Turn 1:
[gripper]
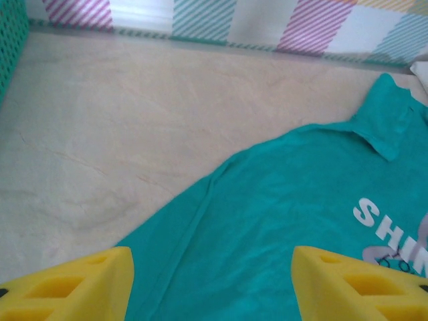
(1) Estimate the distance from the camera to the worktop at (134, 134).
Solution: That's 0.303m.
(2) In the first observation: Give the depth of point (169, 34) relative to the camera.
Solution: Depth: 0.403m.
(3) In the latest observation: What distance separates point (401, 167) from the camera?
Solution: I'd say 0.353m.
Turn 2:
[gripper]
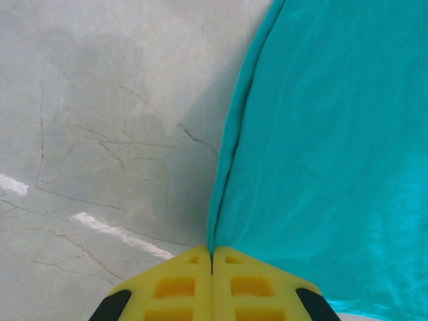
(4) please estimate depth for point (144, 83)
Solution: Close to 0.106m.
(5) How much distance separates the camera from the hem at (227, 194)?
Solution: Approximately 0.125m.
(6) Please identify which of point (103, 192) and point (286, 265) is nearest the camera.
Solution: Looks like point (103, 192).
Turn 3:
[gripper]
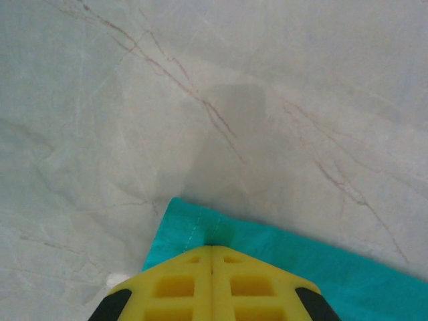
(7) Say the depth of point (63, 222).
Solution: I'd estimate 0.100m.
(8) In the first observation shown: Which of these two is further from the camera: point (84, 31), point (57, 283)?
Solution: Point (84, 31).
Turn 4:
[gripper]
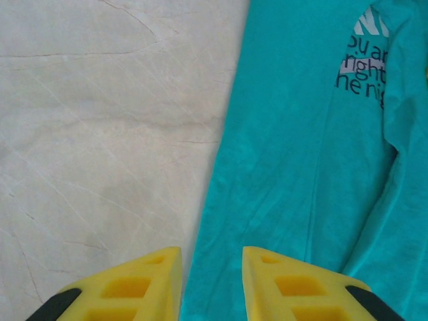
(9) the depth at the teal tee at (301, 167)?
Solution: Close to 0.203m.
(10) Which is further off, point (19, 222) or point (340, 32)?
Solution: That would be point (340, 32).
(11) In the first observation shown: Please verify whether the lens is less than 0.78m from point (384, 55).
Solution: yep
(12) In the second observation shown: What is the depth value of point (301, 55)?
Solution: Approximately 0.121m.
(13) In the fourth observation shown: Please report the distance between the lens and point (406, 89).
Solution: It's about 0.250m away.
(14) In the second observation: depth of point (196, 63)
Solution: Its depth is about 0.111m.
